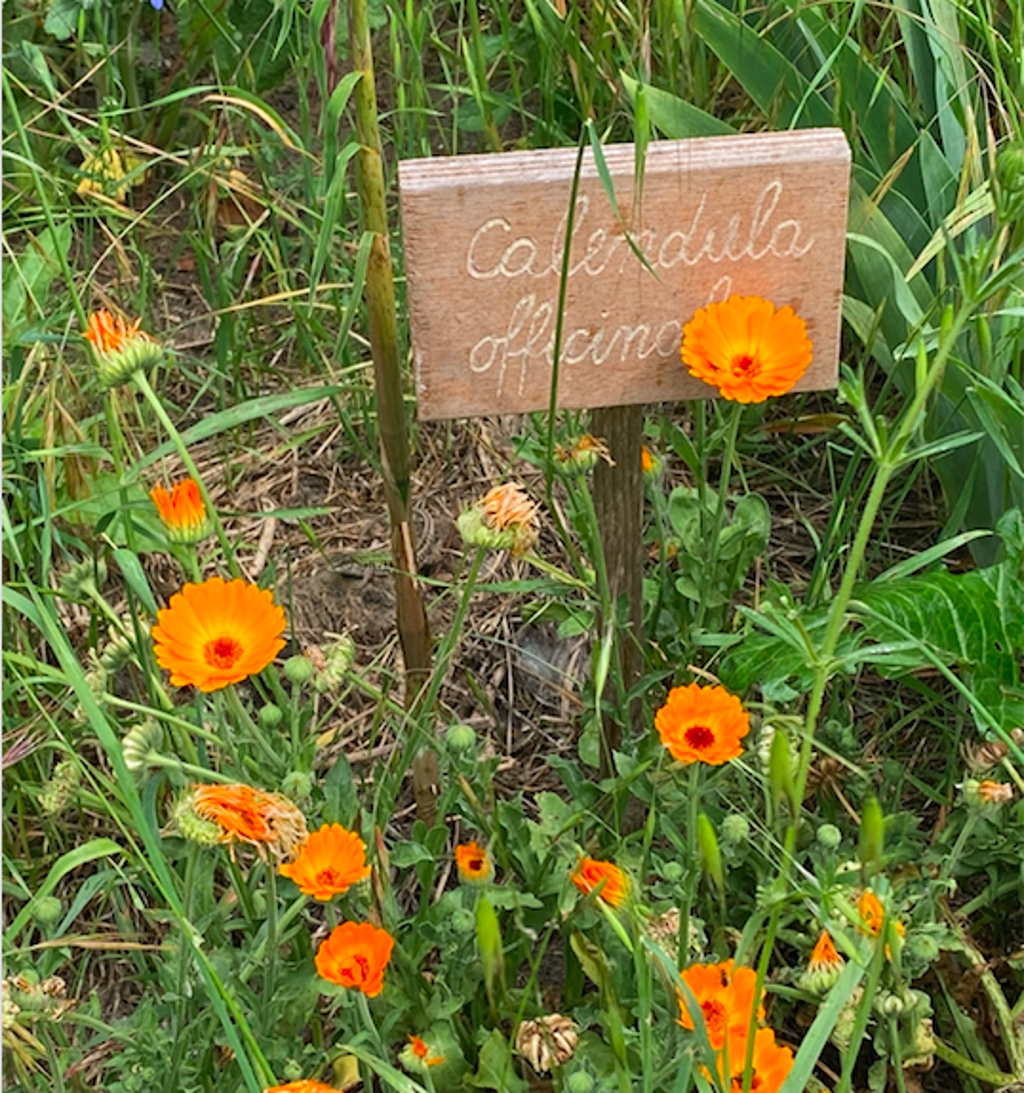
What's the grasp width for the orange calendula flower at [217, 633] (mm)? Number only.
53

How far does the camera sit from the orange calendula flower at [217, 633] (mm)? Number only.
934

